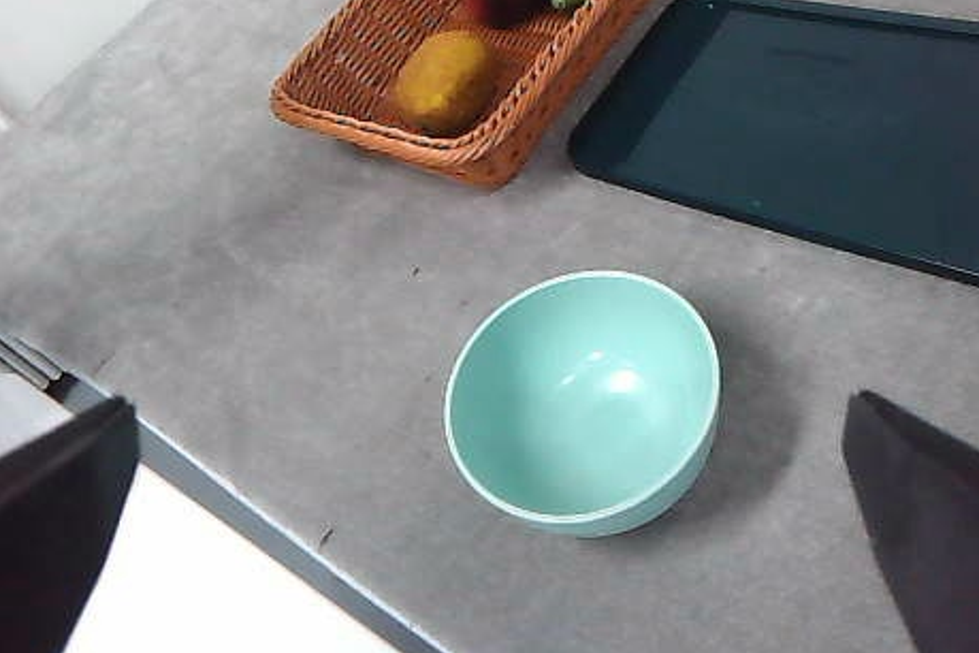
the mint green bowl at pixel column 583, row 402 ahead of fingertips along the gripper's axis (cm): 28.6
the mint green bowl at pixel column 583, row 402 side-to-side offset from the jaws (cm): right by 4.4
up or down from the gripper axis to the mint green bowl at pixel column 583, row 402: down
